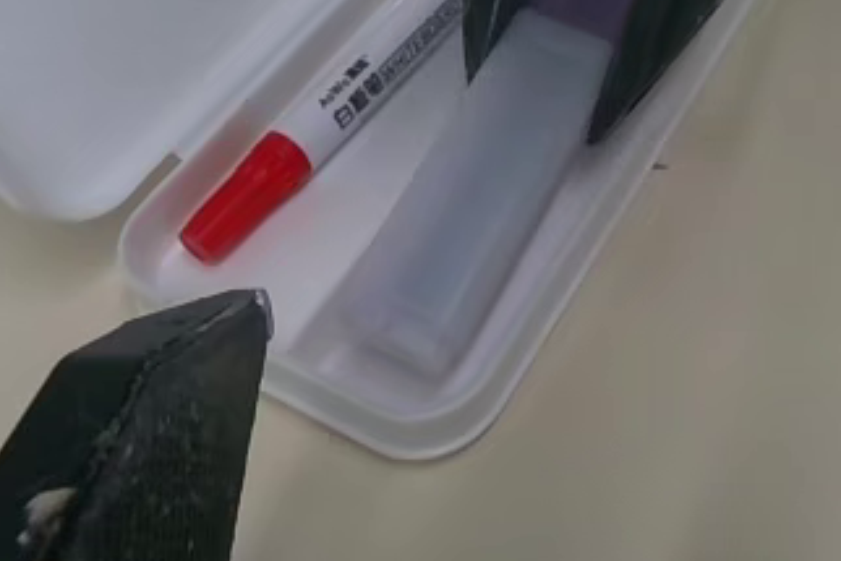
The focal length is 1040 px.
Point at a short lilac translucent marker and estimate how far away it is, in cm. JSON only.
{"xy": [419, 296], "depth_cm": 21.6}
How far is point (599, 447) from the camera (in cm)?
20.1
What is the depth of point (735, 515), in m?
0.19
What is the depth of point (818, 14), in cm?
26.7
